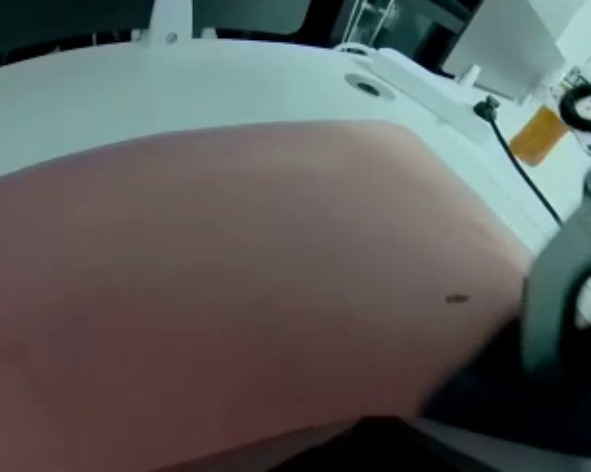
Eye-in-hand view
Could you tell me how far apart pixel (297, 380) and pixel (241, 191) really are? A rough figure will do. Tell me briefly.

Approximately 0.10 m.

For my depth test, please say which of pixel (241, 191) and pixel (124, 261) is the farther object. Tell me briefly.

pixel (241, 191)

Which is closer to where the photo was taken from, pixel (422, 33) or pixel (128, 341)? Answer in a sentence.

That would be pixel (128, 341).

In terms of distance from the camera, does pixel (104, 251) exceed pixel (403, 413)?

yep

Checking: how far is pixel (297, 380) from my camera right now? A rough figure will do. Tell me briefly.

Maybe 0.10 m.

